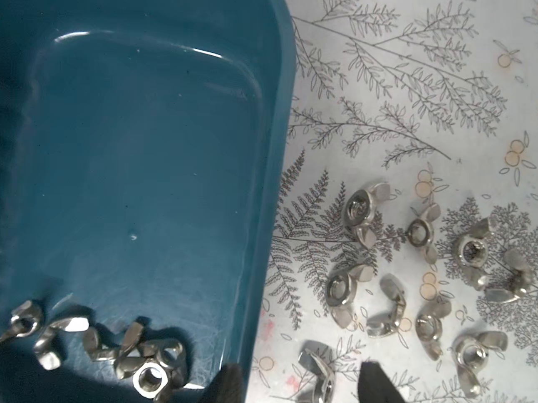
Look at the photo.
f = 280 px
Prompt: Which side of the frame should the arm head for if it wants to avoid the wing nuts at 145,371: right or left?
Response: Right

Prompt: Suppose a check flags an error unless the wing nuts at 145,371 sits right of the gripper from the camera's view. Would the check pass?
Response: No

